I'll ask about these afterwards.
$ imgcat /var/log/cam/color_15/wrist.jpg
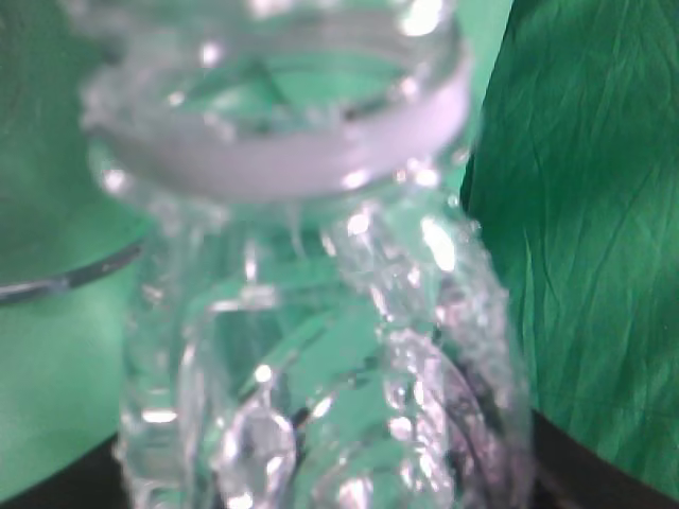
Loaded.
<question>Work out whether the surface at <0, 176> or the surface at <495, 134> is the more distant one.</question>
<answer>Of the surface at <0, 176> and the surface at <495, 134>, the camera is farther from the surface at <495, 134>.</answer>
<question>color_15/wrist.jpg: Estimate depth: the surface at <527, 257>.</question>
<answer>In camera coordinates, the surface at <527, 257> has a depth of 428 mm.</answer>
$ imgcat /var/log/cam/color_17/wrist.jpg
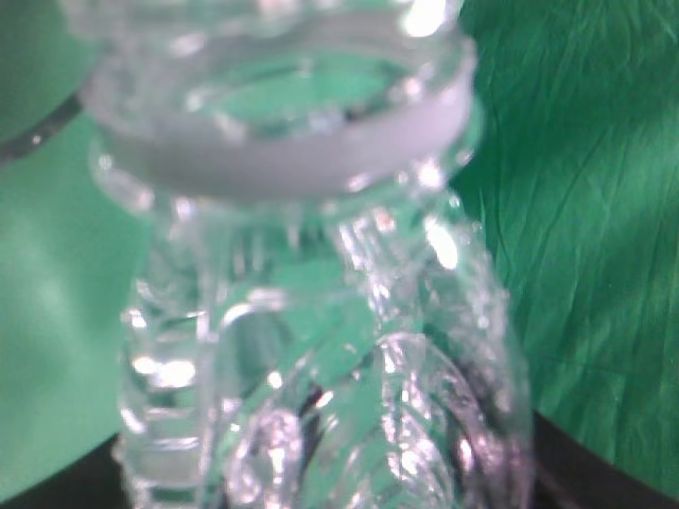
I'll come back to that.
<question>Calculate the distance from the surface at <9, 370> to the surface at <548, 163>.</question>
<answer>The distance from the surface at <9, 370> to the surface at <548, 163> is 386 mm.</answer>
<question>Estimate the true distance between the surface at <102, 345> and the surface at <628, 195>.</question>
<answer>The 3D distance between the surface at <102, 345> and the surface at <628, 195> comes to 369 mm.</answer>
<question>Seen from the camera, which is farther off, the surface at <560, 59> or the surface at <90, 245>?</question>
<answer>Comparing the surface at <90, 245> and the surface at <560, 59>, the more distant object is the surface at <560, 59>.</answer>
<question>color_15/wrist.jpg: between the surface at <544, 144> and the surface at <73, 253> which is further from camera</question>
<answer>In terms of distance to the camera, between the surface at <544, 144> and the surface at <73, 253> the larger belongs to the surface at <544, 144>.</answer>
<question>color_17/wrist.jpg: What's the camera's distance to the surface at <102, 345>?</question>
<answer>The camera is separated from the surface at <102, 345> by 189 mm.</answer>
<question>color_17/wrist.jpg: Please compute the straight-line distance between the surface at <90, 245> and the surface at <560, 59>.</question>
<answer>The actual distance between the surface at <90, 245> and the surface at <560, 59> is close to 404 mm.</answer>
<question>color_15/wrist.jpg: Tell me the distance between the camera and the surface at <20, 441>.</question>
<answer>The distance from the camera to the surface at <20, 441> comes out to 147 mm.</answer>
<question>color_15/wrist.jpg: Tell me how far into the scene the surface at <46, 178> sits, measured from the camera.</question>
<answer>Relative to the camera, the surface at <46, 178> sits at a depth of 143 mm.</answer>
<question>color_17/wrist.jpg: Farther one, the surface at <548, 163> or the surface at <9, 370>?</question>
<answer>Measured from the camera, the farther of the surface at <548, 163> and the surface at <9, 370> is the surface at <548, 163>.</answer>
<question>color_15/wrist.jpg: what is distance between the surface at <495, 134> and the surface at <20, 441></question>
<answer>The distance of the surface at <495, 134> from the surface at <20, 441> is about 430 mm.</answer>
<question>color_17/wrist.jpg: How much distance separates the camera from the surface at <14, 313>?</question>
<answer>The surface at <14, 313> lies at roughly 156 mm from the camera.</answer>
